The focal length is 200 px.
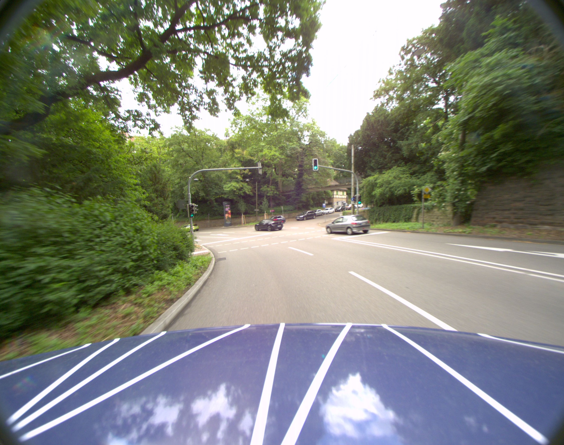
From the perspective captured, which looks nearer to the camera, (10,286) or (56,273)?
(10,286)

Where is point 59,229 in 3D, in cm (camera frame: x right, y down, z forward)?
(-363, 8, 322)

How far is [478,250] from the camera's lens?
7346mm

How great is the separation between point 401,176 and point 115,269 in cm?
2171

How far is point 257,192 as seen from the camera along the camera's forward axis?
1647 inches

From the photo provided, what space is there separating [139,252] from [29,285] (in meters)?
1.90

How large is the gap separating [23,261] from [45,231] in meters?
0.56

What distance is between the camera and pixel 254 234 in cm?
2326

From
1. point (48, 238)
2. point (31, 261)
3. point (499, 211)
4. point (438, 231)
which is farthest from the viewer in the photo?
point (438, 231)

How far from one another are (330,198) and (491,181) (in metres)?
48.4

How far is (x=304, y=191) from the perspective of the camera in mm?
48211

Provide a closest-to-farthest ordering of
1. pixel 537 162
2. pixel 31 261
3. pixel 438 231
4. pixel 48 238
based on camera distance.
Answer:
pixel 31 261 → pixel 48 238 → pixel 537 162 → pixel 438 231

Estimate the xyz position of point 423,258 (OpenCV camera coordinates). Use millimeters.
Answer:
(4785, 1151, 6760)

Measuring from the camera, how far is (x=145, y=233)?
5.04 metres

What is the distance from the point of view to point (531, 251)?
678 centimetres

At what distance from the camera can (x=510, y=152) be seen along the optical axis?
29.4ft

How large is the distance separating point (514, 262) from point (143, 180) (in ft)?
67.2

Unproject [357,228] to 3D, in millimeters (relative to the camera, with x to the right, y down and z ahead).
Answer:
(4984, 280, 13267)

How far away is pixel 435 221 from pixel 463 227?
2.34 metres

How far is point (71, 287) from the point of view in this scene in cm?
291

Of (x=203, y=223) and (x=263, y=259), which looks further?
(x=203, y=223)

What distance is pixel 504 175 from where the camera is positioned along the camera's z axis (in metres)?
9.71

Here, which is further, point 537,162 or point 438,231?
point 438,231
